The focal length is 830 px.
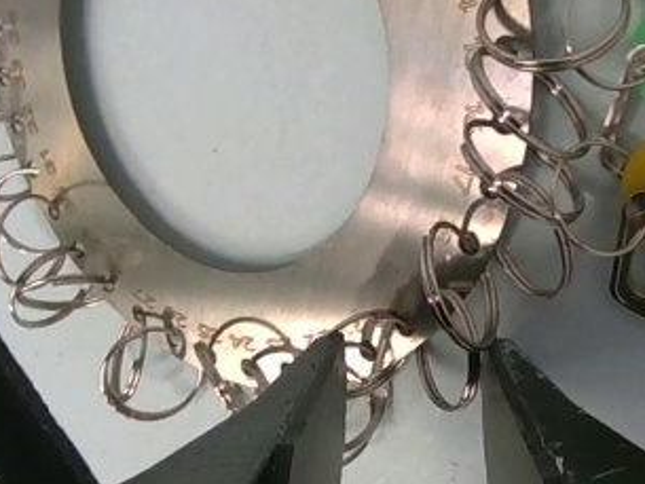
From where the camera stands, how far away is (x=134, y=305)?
207mm

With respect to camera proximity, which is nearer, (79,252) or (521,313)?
(521,313)

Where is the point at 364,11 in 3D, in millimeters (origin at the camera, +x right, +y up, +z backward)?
(8, 42, -151)

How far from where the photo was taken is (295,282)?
175 mm

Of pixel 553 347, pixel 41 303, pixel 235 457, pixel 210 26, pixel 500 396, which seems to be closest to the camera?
pixel 235 457

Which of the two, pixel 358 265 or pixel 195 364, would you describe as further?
pixel 195 364

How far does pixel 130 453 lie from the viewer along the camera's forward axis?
229mm

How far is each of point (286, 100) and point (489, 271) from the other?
54 millimetres

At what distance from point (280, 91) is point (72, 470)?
148 mm

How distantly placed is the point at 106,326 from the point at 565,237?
131 mm

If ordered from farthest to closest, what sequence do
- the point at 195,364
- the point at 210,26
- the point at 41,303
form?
the point at 41,303 > the point at 195,364 > the point at 210,26

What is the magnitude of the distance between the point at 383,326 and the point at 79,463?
133 millimetres

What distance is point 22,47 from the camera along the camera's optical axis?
208 mm

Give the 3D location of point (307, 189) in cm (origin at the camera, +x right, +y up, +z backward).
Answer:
(-0.3, 1.1, -16.8)

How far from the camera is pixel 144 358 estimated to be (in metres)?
0.214

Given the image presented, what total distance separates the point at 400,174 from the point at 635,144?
0.043 meters

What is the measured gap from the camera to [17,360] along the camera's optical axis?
0.821ft

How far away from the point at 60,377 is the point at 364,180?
0.408ft

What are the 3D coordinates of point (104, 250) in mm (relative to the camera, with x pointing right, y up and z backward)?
(-52, -2, -208)

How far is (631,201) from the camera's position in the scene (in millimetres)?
124

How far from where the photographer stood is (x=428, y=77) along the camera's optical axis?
0.467 feet

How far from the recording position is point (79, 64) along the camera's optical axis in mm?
202
